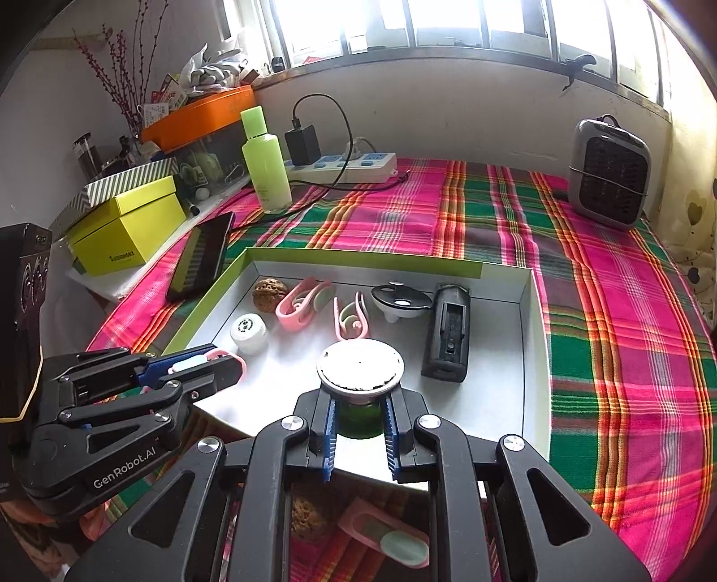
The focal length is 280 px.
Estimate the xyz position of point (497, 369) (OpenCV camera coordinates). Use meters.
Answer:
(0.090, 0.044, 0.156)

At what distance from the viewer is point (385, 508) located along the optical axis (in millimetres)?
110

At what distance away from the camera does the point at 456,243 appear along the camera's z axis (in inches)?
9.80

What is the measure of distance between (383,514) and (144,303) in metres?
0.352

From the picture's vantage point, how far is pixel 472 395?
0.148 m

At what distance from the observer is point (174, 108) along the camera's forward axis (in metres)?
0.356

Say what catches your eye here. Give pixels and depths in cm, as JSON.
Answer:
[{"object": "walnut", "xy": [268, 289], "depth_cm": 20.9}, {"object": "white lid", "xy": [360, 364], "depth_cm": 10.5}, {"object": "shallow white box", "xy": [533, 313], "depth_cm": 15.0}, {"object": "small white jar", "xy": [248, 331], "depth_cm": 18.8}]

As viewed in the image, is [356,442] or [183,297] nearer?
[356,442]

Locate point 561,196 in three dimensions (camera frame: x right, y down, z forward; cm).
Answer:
(29.4, -14.9, 29.5)

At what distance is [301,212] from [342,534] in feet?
1.144

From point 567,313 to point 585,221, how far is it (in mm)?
186

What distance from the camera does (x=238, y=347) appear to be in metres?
0.203

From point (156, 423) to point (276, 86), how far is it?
2.212ft

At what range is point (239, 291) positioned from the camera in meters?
0.237

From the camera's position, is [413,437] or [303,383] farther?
[303,383]

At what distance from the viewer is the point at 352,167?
1.246ft

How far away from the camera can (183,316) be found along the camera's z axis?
24.5 centimetres

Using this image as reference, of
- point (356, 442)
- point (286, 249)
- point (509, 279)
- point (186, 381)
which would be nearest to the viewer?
point (186, 381)
